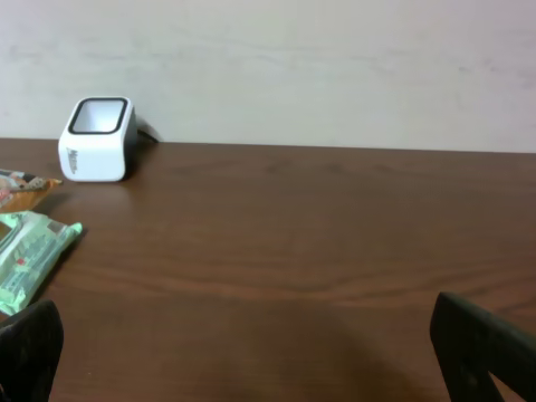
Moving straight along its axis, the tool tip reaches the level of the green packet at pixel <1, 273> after 17 centimeters.
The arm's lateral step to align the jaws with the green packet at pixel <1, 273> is 20 centimeters to the left.
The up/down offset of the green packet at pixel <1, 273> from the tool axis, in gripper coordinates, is 11 centimeters down.
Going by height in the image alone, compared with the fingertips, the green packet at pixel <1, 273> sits higher.
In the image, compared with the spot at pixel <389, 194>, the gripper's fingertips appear lower.
